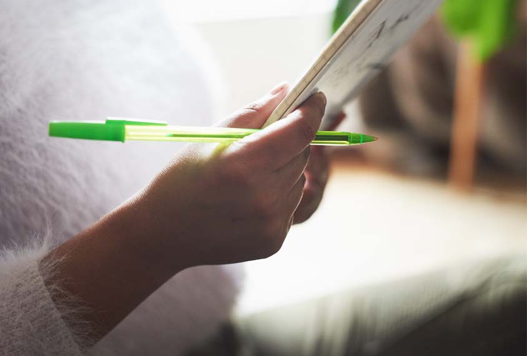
sensor-to-green pen distance: 0.334 meters
the surface at x=22, y=306 range from camera: 0.366 meters
closest between the surface at x=49, y=160 and the green pen cap: the green pen cap
the transparent pen barrel z-depth: 0.343 meters
less depth (the surface at x=192, y=152 vs the surface at x=462, y=305): the surface at x=192, y=152
